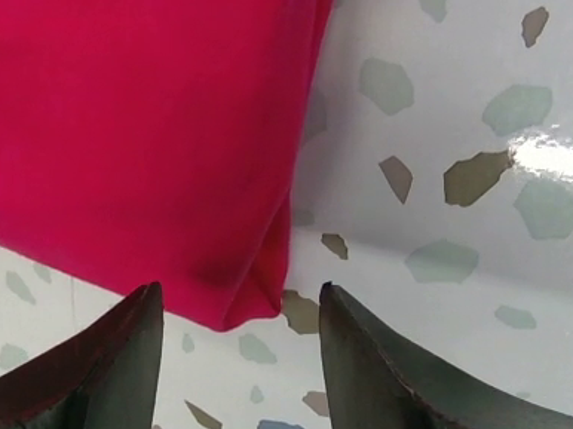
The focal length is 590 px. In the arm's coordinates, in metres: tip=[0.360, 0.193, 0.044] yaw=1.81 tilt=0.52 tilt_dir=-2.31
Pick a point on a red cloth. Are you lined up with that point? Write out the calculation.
Red cloth: pixel (52, 60)
Spot straight below the gripper: (264, 258)
Error right in the image ≈ -0.054 m
Error up in the image ≈ 0.055 m
Image right, in the arm's axes = (cos(yaw), sin(yaw)) = (cos(1.81), sin(1.81)) = (-0.237, 0.972)
Image up, in the arm's axes = (-sin(yaw), cos(yaw)) = (-0.972, -0.237)
Move = error right × image right + error up × image up = -0.054 × (-0.237, 0.972) + 0.055 × (-0.972, -0.237) = (-0.041, -0.066) m
Target = tip + move = (0.360, 0.193) + (-0.041, -0.066) = (0.319, 0.127) m
Distance to move = √((-0.041)² + (-0.066)²) = 0.078 m
Lined up (within 0.02 m)? 0.078 ≥ 0.02, so no
